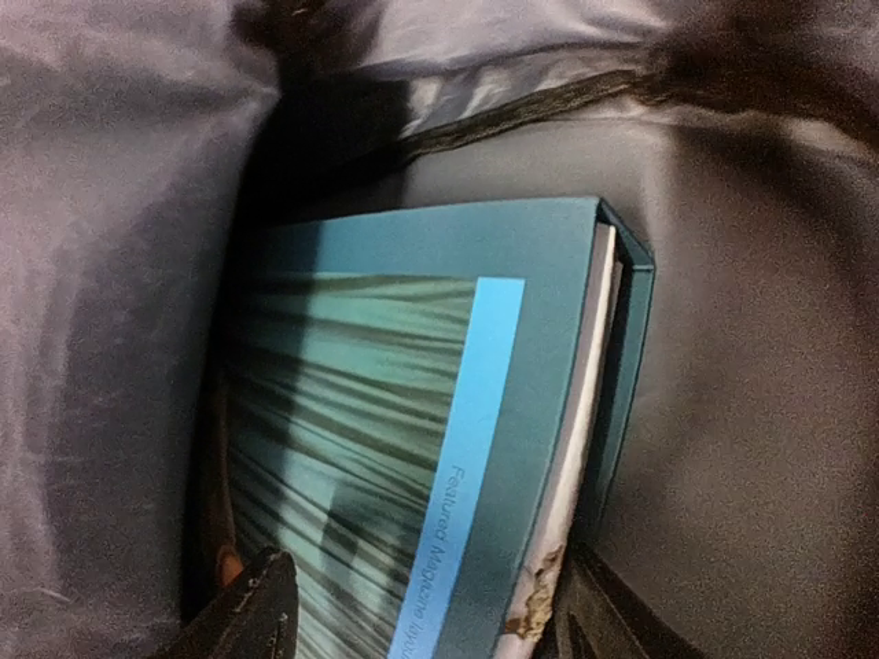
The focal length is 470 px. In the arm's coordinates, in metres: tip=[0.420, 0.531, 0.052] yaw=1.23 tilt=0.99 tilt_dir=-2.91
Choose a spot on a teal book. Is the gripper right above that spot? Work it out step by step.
Teal book: at (414, 452)
Where the gripper would land: (440, 566)
Offset right in the picture ≈ 0.000 m
Offset up in the picture ≈ 0.025 m
Picture right, in the arm's axes = (cos(yaw), sin(yaw)) = (cos(1.23), sin(1.23)) = (0.334, 0.942)
Picture up, in the arm's axes = (-sin(yaw), cos(yaw)) = (-0.942, 0.334)
Move = offset right × picture right + offset up × picture up = 0.000 × (0.334, 0.942) + 0.025 × (-0.942, 0.334) = (-0.024, 0.008) m
Goal = tip + move = (0.420, 0.531) + (-0.024, 0.008) = (0.396, 0.539) m
Length of the move = √((-0.024)² + 0.008²) = 0.025 m
Lined up (within 0.02 m)? 0.025 ≥ 0.02, so no
